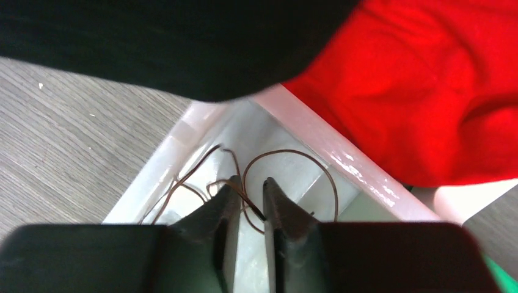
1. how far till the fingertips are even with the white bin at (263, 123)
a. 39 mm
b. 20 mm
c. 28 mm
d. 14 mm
a.
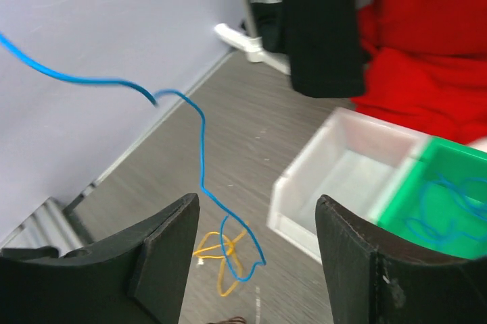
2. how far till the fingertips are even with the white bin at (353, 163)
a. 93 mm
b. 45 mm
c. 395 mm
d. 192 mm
d.
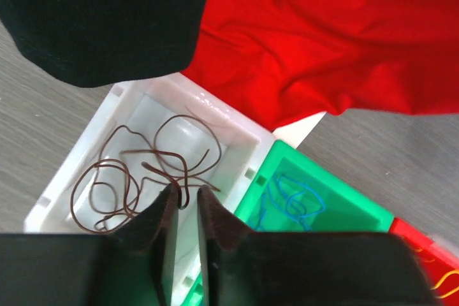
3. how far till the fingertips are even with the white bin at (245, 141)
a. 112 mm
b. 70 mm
b.
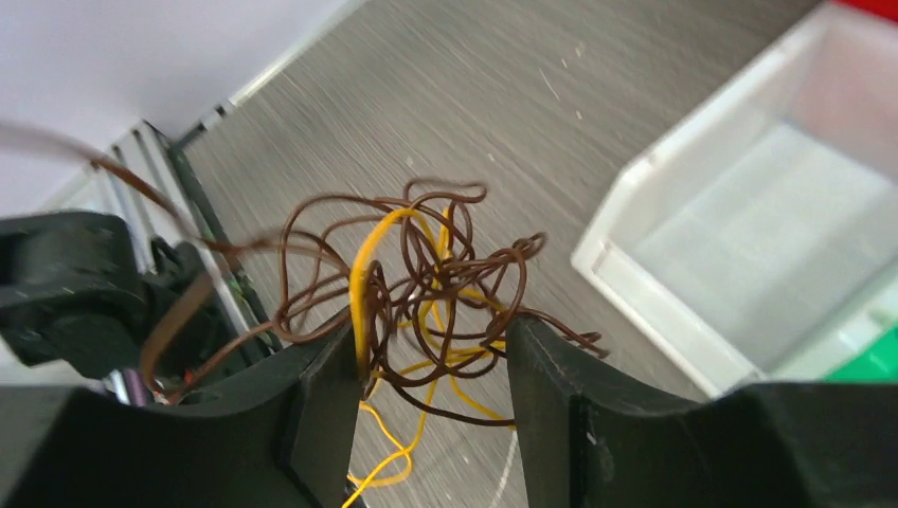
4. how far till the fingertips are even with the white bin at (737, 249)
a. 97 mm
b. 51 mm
a.
